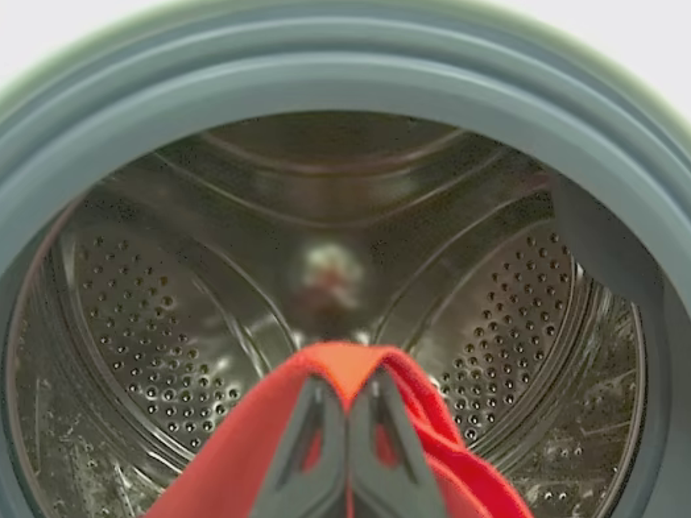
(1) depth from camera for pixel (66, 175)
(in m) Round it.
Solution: 0.16 m
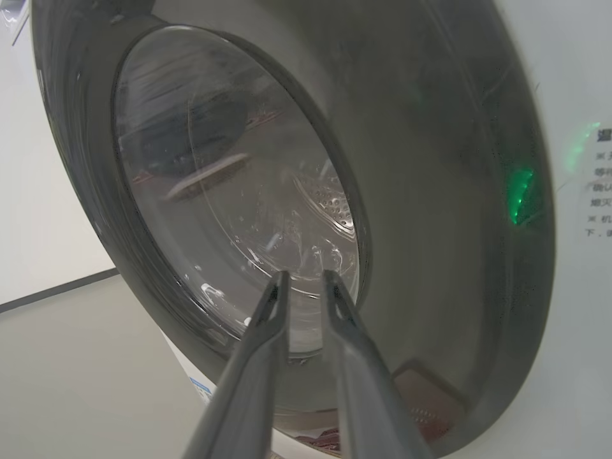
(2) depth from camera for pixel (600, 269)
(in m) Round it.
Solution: 0.12 m
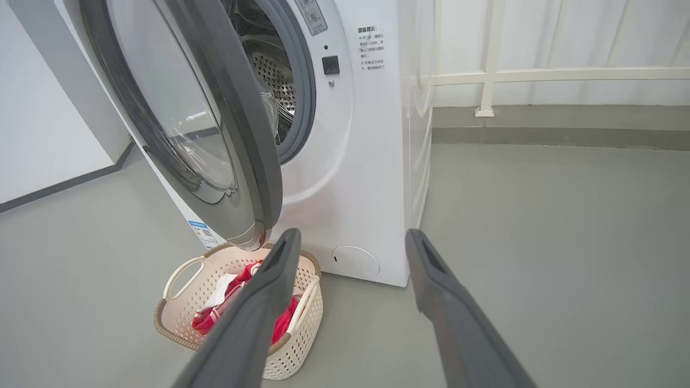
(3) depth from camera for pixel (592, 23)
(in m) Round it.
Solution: 0.77 m
